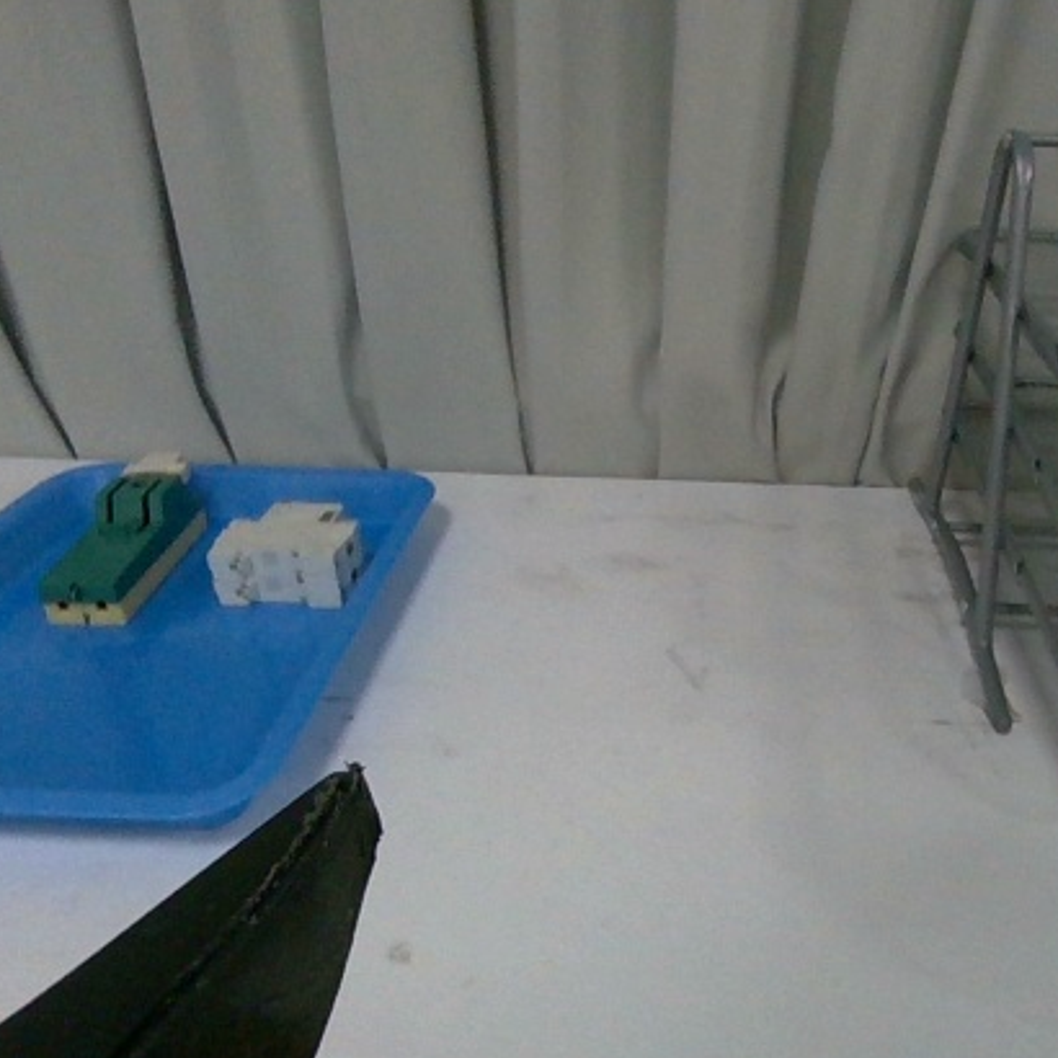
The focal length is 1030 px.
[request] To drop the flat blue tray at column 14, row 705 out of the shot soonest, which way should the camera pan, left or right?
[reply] right
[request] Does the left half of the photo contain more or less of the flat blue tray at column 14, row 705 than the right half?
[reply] more
